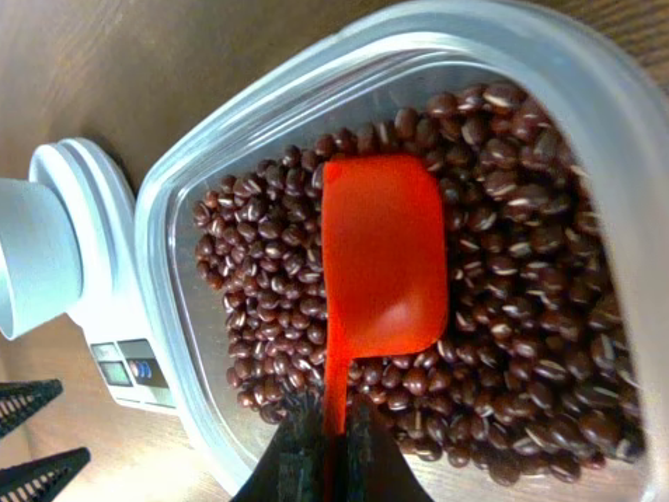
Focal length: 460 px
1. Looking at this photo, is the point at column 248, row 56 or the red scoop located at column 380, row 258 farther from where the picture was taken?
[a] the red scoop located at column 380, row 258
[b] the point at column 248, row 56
b
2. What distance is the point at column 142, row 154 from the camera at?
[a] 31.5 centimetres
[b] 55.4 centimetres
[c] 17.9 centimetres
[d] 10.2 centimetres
a
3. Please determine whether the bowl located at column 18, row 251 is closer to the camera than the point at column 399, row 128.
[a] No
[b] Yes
a
